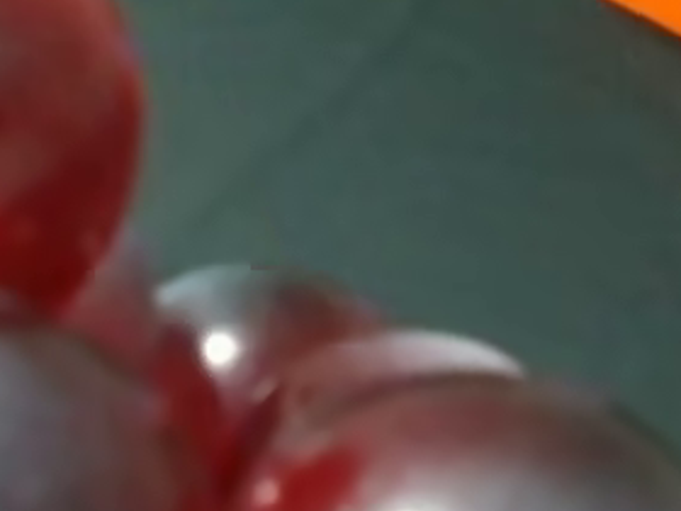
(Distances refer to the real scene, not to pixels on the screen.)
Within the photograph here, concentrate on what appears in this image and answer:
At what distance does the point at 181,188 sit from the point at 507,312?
9.3 cm

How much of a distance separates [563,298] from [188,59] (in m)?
0.126

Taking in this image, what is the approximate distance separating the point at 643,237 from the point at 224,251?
102 millimetres

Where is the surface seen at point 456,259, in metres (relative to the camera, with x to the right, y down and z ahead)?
(0.028, 0.001, 0.358)

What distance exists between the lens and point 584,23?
0.379 metres

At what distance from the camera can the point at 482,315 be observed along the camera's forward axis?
350mm

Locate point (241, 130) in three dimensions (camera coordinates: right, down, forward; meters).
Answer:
(-0.026, -0.033, 0.387)

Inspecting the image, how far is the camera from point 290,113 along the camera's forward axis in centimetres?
38.6

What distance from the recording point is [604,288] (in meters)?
0.347

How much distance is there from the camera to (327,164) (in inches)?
14.83

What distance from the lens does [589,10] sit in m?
0.380

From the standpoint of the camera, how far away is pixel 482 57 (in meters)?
0.381

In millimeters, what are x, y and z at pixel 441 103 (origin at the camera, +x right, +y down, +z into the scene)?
(26, -39, 378)

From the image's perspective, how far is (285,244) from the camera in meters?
0.368

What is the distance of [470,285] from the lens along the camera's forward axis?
1.162ft
